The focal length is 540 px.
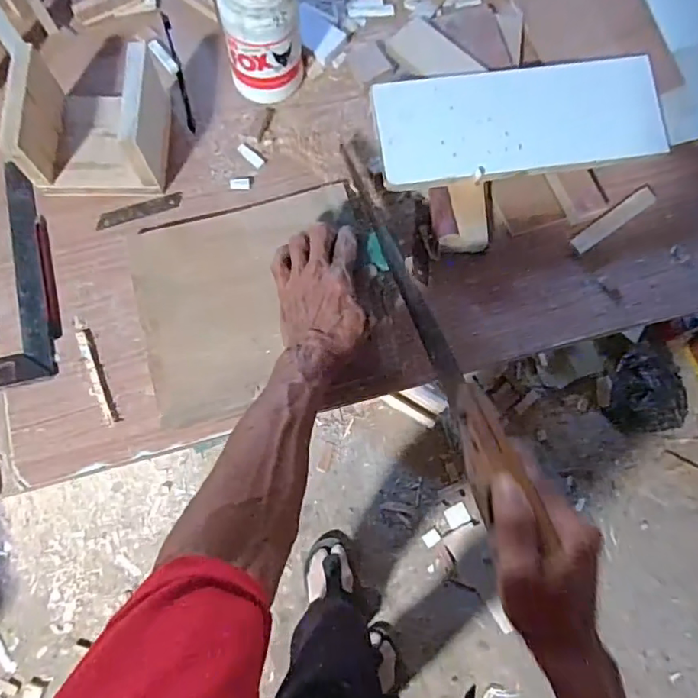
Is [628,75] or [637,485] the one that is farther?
[637,485]

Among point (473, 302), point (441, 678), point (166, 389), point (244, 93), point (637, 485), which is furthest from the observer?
point (637, 485)

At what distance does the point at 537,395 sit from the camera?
1.31 m

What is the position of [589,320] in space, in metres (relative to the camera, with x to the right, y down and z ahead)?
(0.249, -0.028, 0.569)

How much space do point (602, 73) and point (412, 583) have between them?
3.330 feet

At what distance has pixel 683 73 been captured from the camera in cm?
61.8

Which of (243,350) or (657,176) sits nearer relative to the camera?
(243,350)

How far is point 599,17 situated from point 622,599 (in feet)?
3.74

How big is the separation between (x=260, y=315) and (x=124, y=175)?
231 millimetres

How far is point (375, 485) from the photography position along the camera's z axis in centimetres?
125.1

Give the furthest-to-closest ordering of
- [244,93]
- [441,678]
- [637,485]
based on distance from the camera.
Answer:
[637,485] > [441,678] > [244,93]

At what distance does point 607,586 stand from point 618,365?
51.1 cm

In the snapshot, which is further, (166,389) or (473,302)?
(473,302)

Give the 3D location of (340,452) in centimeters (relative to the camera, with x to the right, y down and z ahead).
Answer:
(-2.2, 24.8, 126.6)

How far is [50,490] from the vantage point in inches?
47.34

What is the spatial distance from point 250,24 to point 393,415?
2.990 ft

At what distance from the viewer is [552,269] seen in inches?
22.90

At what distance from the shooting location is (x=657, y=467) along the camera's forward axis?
128.8 centimetres

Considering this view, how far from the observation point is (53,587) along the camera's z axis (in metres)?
1.16

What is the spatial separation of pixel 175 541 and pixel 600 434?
4.013ft

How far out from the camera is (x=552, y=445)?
1284mm

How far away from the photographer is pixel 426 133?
1.866 ft

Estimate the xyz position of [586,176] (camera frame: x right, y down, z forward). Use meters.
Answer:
(0.257, -0.185, 0.600)
